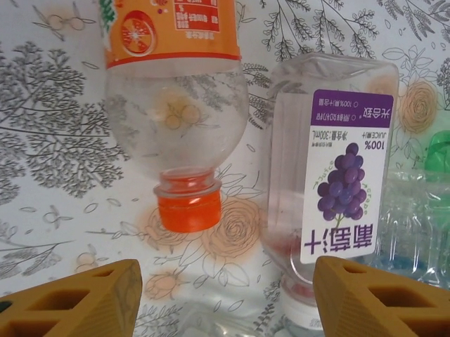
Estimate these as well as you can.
1. Camera view: the orange-capped bottle located at x=176, y=119 left or right of the gripper?
Pretty sure it's left.
2. how much do i slide the jaws over and up or down so they're lined up on the grape-juice bottle located at x=330, y=175
The move is 5.5cm right and 0.5cm up.
3. The grape-juice bottle located at x=330, y=175: how far in front of the fingers, along the direction the hand points?
6.3cm more.
4. quick one: wrist camera frame, up or down for the fingers to point at the orange-capped bottle located at x=176, y=119
Up, toward the orange-capped bottle located at x=176, y=119.
